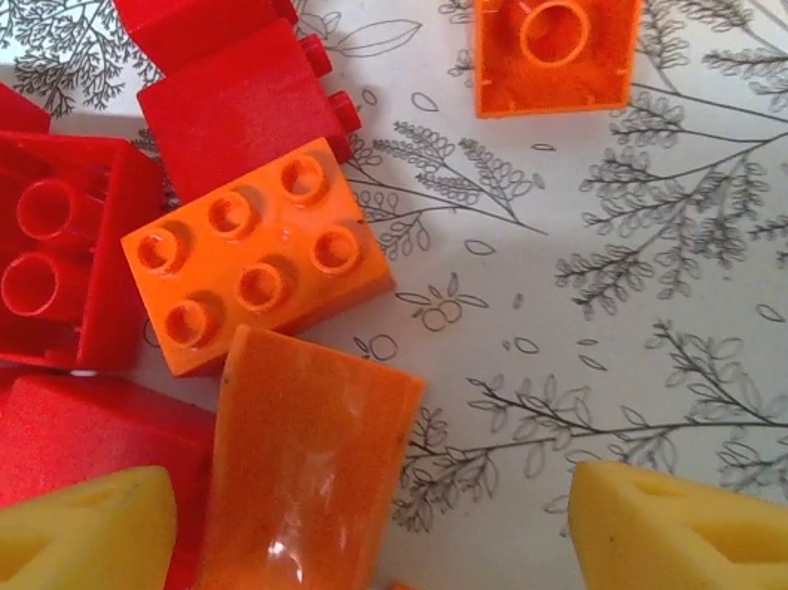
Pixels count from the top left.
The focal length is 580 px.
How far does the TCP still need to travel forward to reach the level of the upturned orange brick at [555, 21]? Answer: 5.6cm
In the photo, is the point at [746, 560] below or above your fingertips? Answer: below
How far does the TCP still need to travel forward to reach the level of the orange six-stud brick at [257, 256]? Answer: 3.5cm
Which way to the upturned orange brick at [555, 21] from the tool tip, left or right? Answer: right
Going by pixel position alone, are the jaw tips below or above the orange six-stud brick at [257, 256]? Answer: below
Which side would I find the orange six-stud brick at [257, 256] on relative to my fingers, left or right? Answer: left
